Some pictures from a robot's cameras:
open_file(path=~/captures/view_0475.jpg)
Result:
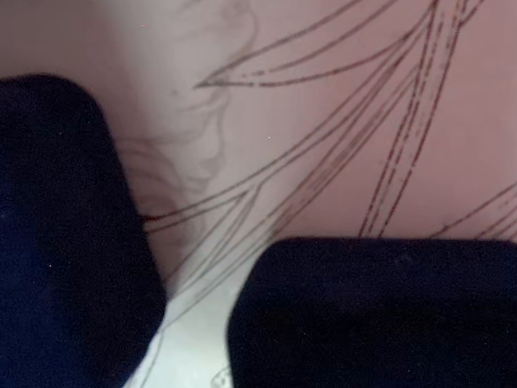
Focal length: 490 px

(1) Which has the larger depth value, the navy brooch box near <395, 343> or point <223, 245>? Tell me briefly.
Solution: Of the navy brooch box near <395, 343> and point <223, 245>, the camera is farther from point <223, 245>.
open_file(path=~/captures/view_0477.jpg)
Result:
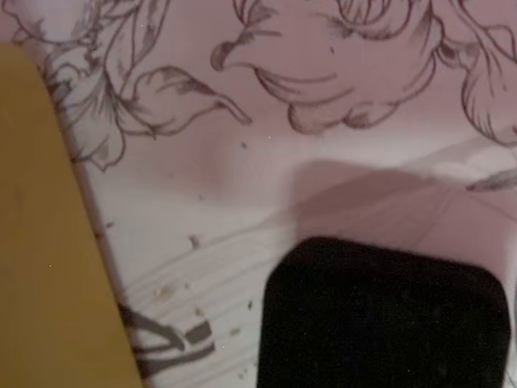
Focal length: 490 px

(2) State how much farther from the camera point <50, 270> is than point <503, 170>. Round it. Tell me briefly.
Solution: The depth of point <50, 270> exceeds that of point <503, 170> by 3 cm.
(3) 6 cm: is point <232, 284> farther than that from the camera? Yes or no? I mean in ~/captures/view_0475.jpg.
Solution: Yes.
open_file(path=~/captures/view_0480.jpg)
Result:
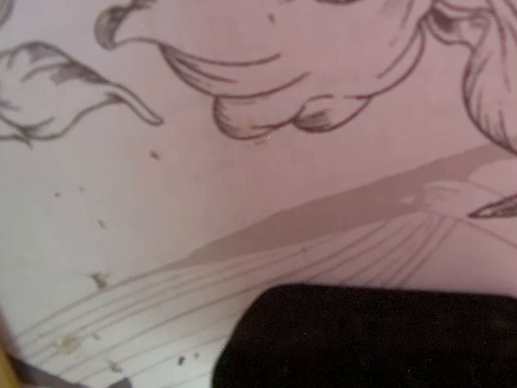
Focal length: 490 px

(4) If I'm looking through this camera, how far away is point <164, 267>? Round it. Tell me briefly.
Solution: The z-distance from the camera to point <164, 267> is 11 cm.
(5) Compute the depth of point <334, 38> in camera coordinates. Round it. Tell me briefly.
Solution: The distance between the lens and point <334, 38> is 8 cm.
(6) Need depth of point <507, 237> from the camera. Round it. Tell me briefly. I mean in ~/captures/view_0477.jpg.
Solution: Along the camera's viewing axis, point <507, 237> is 11 cm out.
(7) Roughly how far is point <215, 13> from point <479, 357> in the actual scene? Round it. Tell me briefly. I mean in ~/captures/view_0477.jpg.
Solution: A string stretched from point <215, 13> to point <479, 357> would measure 10 cm.
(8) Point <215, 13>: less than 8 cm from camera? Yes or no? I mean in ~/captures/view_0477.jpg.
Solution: No.
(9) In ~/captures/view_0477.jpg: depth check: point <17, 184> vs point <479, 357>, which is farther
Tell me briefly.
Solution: From the camera's viewpoint, the farther of point <17, 184> and point <479, 357> is point <17, 184>.
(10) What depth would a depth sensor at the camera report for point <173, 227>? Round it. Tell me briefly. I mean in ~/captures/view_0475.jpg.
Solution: Point <173, 227> sits 11 cm from the camera.
